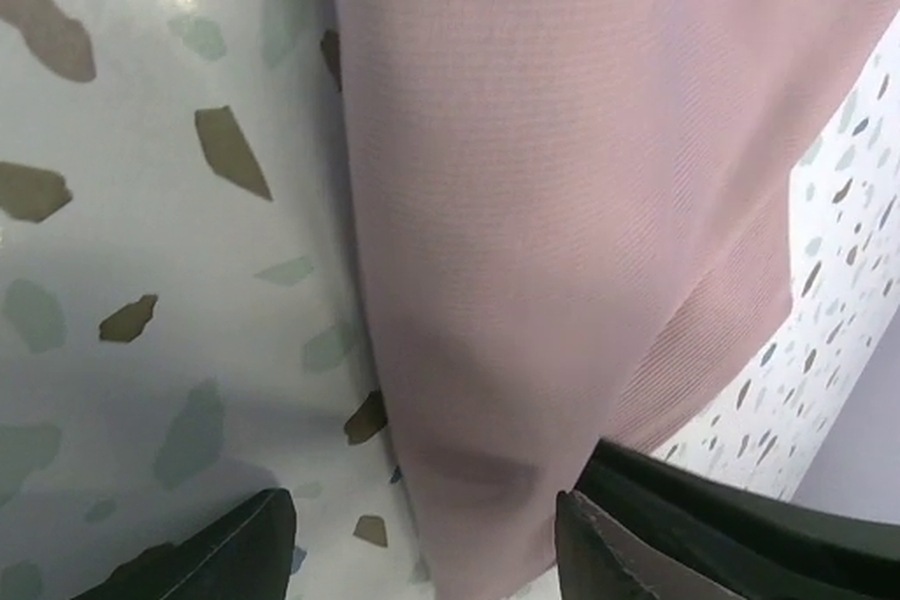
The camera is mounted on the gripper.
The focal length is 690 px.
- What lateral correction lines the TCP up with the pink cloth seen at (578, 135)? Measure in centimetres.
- right: 2.9 centimetres
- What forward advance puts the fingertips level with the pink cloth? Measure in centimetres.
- 2.9 centimetres
